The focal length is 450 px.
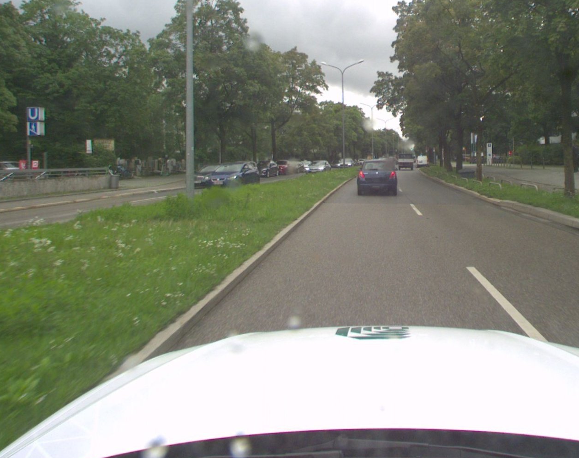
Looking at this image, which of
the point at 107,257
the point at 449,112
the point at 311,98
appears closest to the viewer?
the point at 107,257

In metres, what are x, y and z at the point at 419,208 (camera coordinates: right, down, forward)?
(4.20, -0.61, 13.96)

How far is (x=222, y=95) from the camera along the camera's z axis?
41921 mm

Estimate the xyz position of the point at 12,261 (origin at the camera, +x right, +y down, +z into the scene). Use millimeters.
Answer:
(-3524, 353, 6718)

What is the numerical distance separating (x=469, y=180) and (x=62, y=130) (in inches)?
1396

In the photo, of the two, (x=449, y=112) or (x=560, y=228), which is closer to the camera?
(x=560, y=228)

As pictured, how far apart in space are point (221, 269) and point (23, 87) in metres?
41.2

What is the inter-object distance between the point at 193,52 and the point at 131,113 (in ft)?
120

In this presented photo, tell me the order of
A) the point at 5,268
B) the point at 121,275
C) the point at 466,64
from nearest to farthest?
the point at 121,275
the point at 5,268
the point at 466,64

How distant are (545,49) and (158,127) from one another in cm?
5223

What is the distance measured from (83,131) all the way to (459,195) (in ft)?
124

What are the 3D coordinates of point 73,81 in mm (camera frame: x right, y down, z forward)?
(-16347, -11376, 36627)

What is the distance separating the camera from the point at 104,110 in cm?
3760

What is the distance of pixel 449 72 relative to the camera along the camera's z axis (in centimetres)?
2457

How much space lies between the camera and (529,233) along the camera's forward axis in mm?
8538

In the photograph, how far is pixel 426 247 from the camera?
25.0 ft

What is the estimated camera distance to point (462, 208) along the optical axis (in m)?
13.8

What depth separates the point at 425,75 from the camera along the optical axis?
78.4 feet

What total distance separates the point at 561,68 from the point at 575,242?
5842mm

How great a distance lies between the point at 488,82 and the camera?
70.1 ft

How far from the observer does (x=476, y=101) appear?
2547 centimetres

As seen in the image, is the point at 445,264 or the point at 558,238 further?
the point at 558,238

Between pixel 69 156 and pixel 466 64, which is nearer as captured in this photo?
pixel 466 64
